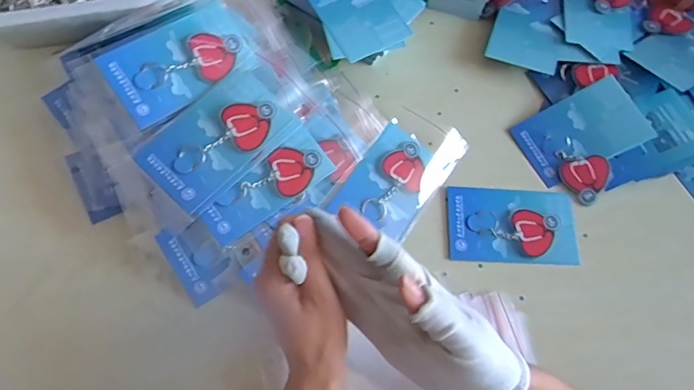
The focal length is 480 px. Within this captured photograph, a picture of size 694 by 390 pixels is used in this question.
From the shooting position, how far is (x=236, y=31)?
491 mm

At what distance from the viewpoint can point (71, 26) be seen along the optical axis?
501 mm

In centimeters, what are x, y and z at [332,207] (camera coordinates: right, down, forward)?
(-1.5, 1.2, 47.4)

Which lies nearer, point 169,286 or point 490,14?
point 169,286

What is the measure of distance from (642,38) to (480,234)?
32.5cm

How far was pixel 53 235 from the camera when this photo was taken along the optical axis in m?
0.476

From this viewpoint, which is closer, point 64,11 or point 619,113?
point 64,11

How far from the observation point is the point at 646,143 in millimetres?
534

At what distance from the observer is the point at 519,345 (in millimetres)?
455

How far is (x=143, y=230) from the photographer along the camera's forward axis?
452 mm

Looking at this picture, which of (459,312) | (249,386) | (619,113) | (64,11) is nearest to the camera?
(459,312)

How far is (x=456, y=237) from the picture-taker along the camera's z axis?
1.616ft

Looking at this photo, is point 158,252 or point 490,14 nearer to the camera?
point 158,252

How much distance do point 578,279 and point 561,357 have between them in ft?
0.268

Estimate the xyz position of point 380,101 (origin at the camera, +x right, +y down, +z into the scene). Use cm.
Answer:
(3.8, -10.8, 55.0)

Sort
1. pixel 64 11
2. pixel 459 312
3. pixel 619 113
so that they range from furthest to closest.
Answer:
pixel 619 113, pixel 64 11, pixel 459 312

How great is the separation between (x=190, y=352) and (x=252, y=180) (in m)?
0.171

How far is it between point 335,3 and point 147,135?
0.240 metres

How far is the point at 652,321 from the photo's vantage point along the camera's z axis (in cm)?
48.8

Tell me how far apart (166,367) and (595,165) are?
0.487 m

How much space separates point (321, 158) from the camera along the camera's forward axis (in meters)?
0.480

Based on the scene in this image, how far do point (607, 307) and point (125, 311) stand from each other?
47.8 centimetres

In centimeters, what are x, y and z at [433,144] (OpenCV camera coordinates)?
(9.6, -5.6, 53.2)
